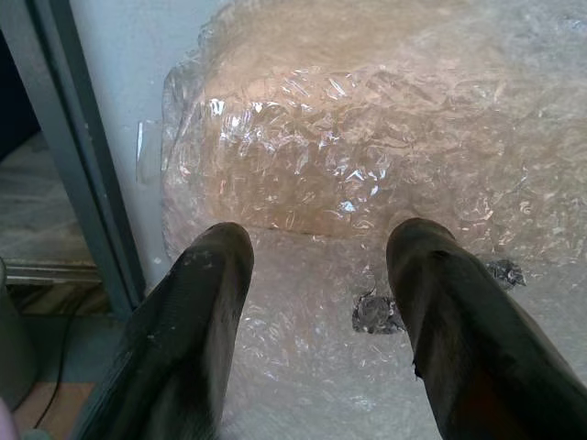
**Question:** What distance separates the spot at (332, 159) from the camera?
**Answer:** Close to 4 inches.

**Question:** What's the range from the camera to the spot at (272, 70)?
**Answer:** Maybe 4 inches.

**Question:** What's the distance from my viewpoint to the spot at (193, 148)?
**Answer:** Roughly 5 inches.

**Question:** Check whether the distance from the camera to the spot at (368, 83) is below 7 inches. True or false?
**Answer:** True.

